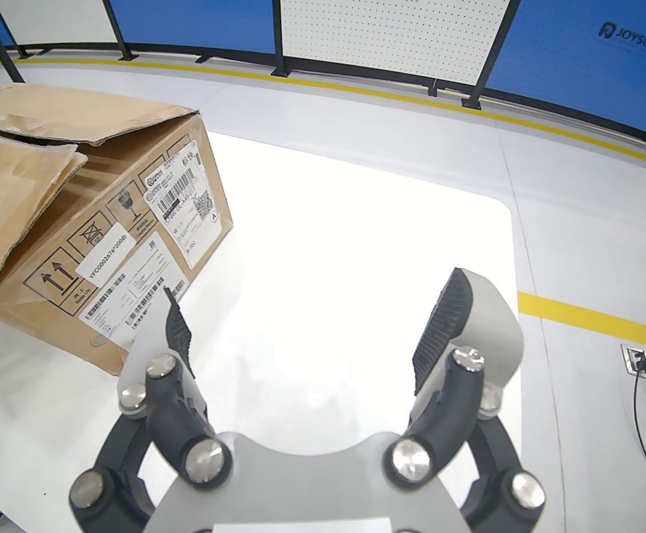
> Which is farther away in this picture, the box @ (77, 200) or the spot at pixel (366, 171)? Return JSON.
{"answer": "spot at pixel (366, 171)"}
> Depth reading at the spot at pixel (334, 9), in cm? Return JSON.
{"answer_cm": 178.7}
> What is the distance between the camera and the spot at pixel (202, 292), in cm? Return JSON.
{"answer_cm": 33.2}
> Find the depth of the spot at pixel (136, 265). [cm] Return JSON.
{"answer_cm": 25.0}
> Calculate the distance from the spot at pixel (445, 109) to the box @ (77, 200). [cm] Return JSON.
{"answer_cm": 229.8}
